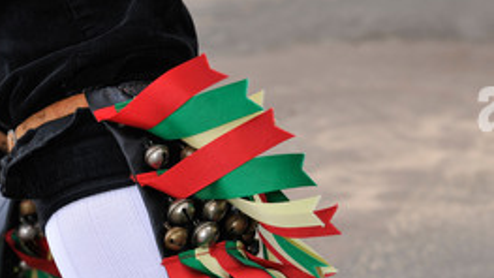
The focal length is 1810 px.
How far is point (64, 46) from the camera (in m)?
1.229
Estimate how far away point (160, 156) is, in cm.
123.1
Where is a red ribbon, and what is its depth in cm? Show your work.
Pixel: (218, 156)
Endpoints: (141, 185), (277, 126)
Apparent span = √((277 - 141)² + (185 - 126)²) = 148 px
Actual span ≈ 10.0 cm
Distance from the camera = focal length × actual span / apparent span = 1810 × 10.0 / 148 = 122.3 cm
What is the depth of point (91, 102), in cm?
123.5
